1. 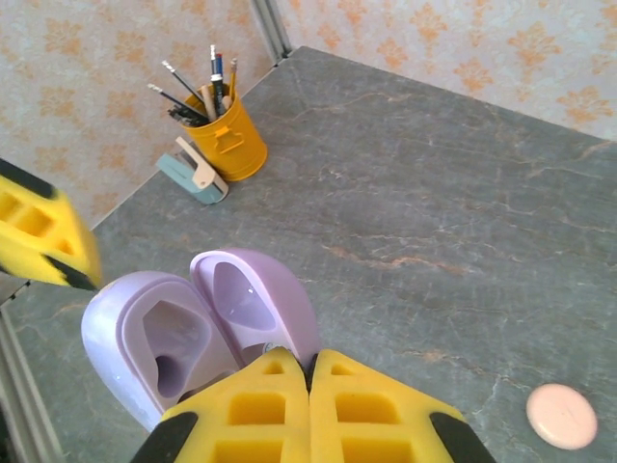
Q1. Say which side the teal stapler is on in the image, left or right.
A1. left

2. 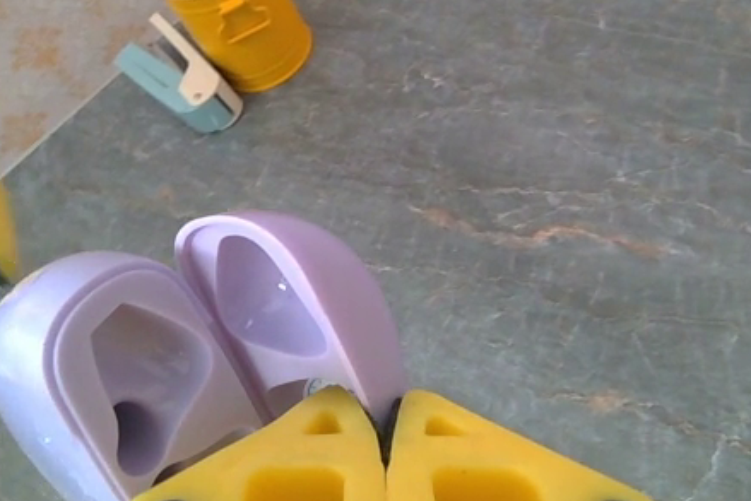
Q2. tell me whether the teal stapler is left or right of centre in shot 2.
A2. left

